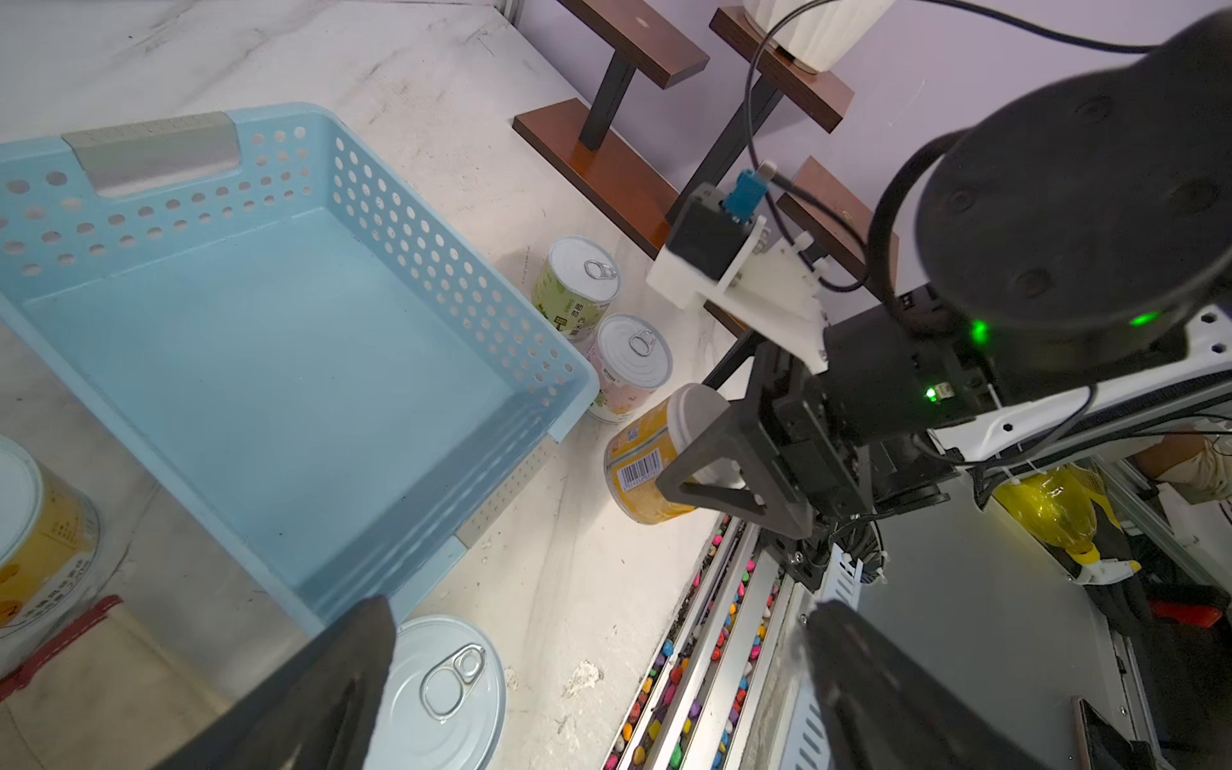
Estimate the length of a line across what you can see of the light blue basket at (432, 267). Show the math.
Real span ≈ 22.2 cm
Opposite edges: (130, 451), (404, 183)
Span in pixels = √((404 - 130)² + (451 - 183)²) = 383 px
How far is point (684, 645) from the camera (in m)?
0.352
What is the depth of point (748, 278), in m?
0.202
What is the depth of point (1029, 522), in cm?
64.9
